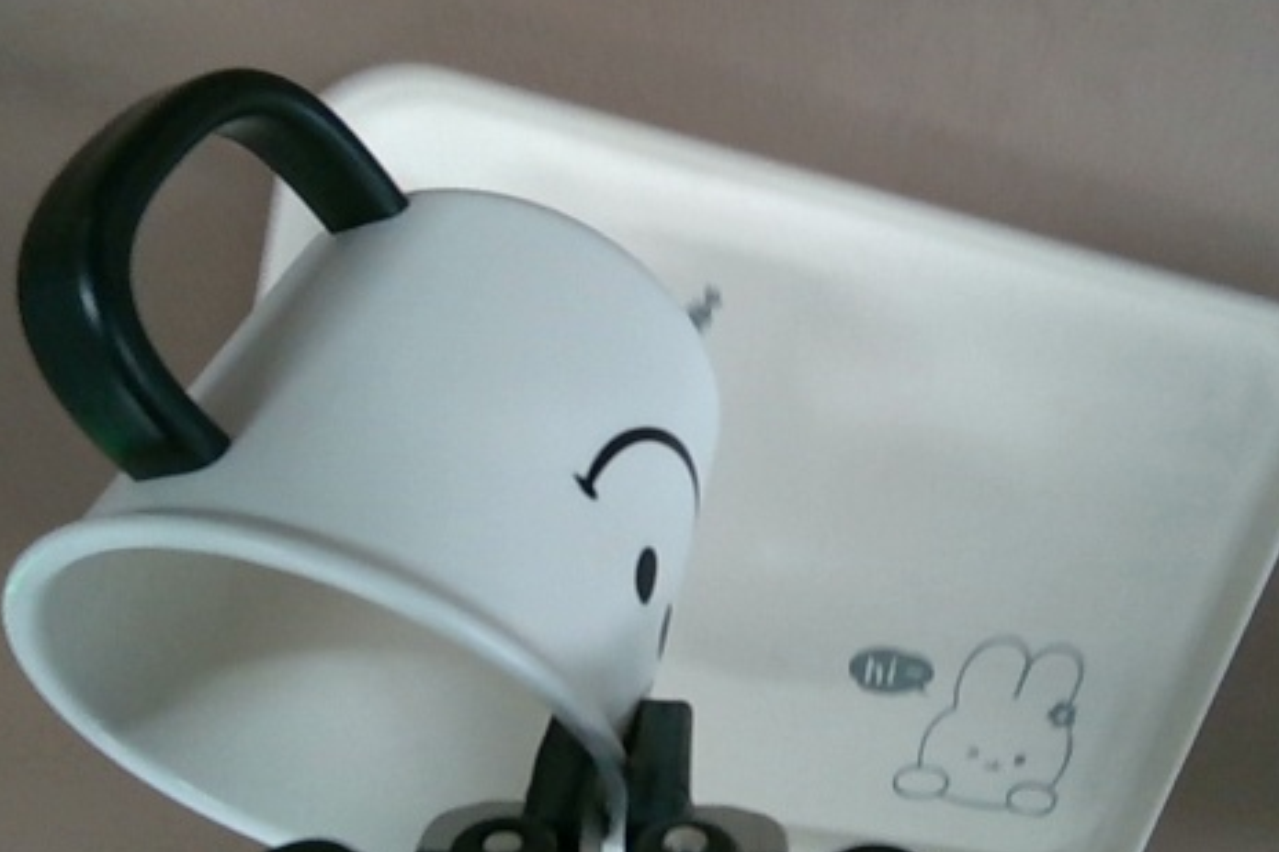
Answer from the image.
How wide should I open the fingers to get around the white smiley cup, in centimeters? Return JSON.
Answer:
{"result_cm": 8.7}
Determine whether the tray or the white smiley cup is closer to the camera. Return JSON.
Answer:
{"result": "white smiley cup"}
